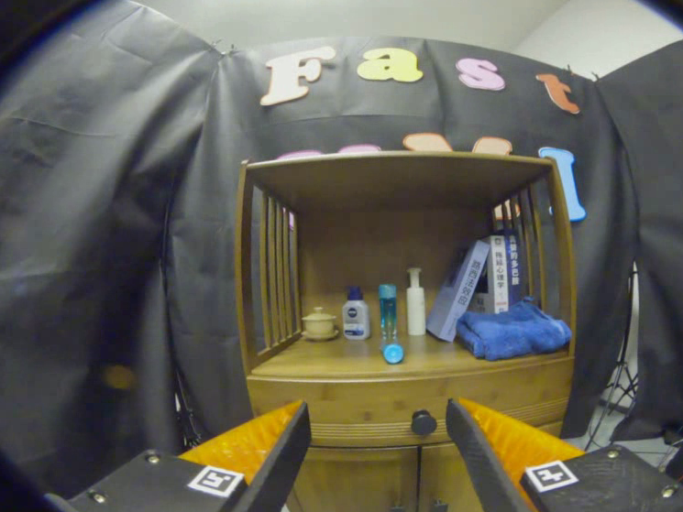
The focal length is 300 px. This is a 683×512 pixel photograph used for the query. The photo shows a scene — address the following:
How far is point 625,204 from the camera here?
0.76 m

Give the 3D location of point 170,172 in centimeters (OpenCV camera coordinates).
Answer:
(-51.9, -30.0, 76.8)

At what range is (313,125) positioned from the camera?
0.90 metres

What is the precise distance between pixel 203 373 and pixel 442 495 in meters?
0.71

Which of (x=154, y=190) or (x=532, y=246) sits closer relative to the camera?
(x=532, y=246)

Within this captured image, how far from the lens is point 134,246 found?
2.163 feet

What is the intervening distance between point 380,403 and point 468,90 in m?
1.17

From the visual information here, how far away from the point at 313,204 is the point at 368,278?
0.856ft

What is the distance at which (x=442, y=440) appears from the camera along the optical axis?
1.201 feet

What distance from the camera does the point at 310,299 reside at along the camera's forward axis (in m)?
0.79

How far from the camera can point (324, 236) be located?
0.81 metres

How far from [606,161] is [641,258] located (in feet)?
1.52

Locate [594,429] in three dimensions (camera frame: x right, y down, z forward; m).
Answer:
(1.170, 0.910, 0.788)

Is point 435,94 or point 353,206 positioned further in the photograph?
point 435,94

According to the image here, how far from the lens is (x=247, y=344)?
43.5cm

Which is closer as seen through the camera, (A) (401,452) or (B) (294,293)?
(A) (401,452)

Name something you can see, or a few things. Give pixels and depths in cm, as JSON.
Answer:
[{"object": "tall white pump bottle", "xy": [416, 302], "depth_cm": 69.9}, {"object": "bamboo-coloured wooden cabinet", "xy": [408, 489], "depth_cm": 36.7}, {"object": "shallow wooden drawer", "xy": [410, 407], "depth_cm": 38.5}, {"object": "desk", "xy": [351, 362], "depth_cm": 48.3}, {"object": "slim translucent blue tube", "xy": [390, 333], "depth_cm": 68.5}, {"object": "folded blue towel", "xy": [512, 330], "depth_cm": 40.5}]

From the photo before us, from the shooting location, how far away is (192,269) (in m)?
0.77
